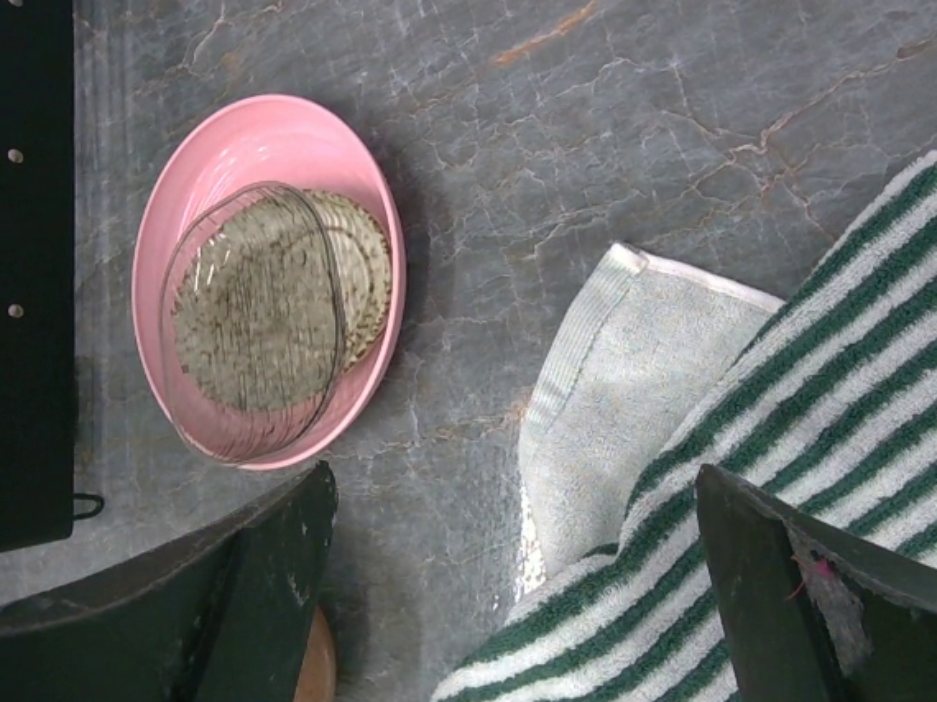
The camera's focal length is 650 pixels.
approach-axis distance from the fingertips to the striped cloth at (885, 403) = 6.3 cm
the striped cloth left-right relation to gripper = right
